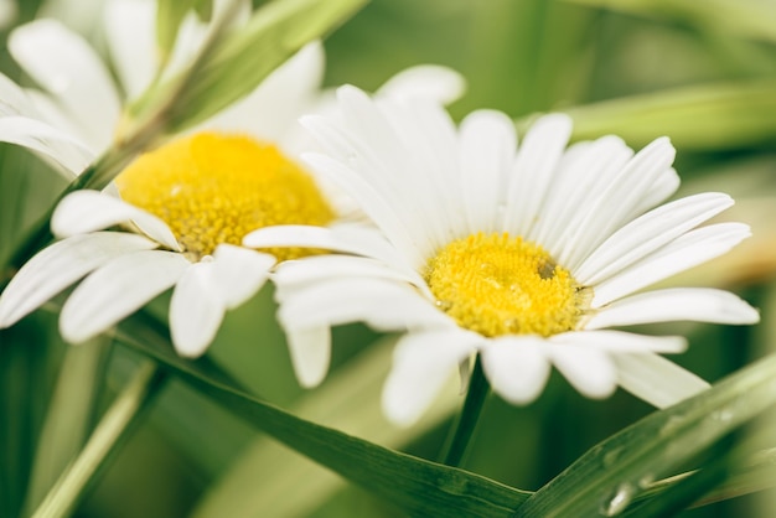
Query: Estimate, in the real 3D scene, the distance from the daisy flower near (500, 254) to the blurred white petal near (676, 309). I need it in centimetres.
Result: around 2.8 cm
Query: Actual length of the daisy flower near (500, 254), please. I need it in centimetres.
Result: around 4.8 cm
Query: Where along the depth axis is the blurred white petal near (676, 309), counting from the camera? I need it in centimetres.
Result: around 11.6 cm
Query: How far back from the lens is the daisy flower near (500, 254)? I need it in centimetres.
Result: around 14.0 cm
